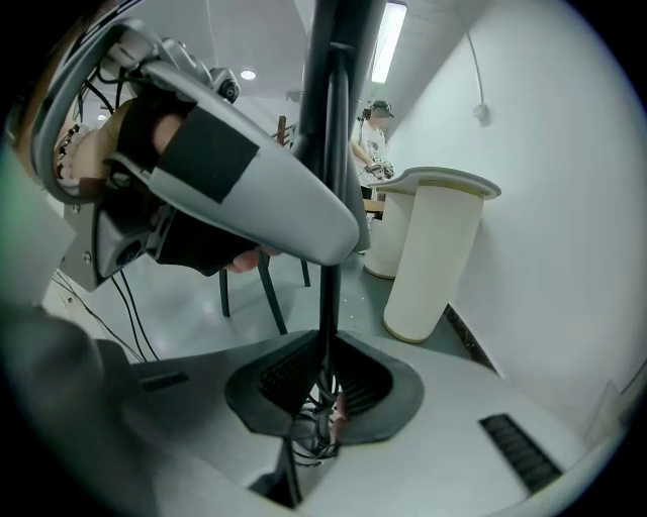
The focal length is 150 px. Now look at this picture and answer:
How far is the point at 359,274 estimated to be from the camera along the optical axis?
1.307 metres

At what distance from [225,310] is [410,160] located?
95.53 inches

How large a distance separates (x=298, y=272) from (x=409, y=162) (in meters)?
1.961

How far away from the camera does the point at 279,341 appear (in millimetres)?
86

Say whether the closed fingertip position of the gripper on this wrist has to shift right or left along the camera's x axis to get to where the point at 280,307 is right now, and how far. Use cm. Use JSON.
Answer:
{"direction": "left", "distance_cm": 26.4}

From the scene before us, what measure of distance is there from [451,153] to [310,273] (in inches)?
58.68

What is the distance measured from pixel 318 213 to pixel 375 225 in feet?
4.083

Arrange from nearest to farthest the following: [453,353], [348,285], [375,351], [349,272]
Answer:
[375,351]
[453,353]
[348,285]
[349,272]

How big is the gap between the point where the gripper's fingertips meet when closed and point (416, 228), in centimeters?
61.5

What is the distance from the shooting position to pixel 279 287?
1012 mm

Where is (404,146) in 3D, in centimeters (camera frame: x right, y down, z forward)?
(114.6, -164.7, 186.4)

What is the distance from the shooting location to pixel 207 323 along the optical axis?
0.611m

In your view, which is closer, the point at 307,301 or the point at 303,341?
the point at 303,341

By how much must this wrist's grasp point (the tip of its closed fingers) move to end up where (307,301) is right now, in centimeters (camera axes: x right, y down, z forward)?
(-11.7, 22.0, 80.1)

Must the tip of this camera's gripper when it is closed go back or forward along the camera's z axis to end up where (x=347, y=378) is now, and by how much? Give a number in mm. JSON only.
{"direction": "back", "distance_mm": 22}

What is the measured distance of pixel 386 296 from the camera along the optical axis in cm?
102.5

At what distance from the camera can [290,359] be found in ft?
0.240

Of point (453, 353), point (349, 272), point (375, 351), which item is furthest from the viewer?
point (349, 272)

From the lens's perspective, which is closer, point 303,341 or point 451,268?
point 303,341

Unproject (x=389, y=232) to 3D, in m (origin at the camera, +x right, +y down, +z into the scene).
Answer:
(0.470, -0.184, 1.118)

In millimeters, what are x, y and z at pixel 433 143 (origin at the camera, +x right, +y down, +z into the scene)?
(1014, -1093, 1108)

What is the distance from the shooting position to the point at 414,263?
0.588 meters

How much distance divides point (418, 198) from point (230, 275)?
1281mm

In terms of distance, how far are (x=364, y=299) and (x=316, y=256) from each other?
0.990m

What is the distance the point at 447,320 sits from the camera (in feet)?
2.605

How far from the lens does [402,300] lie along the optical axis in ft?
2.148

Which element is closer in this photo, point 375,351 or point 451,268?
point 375,351
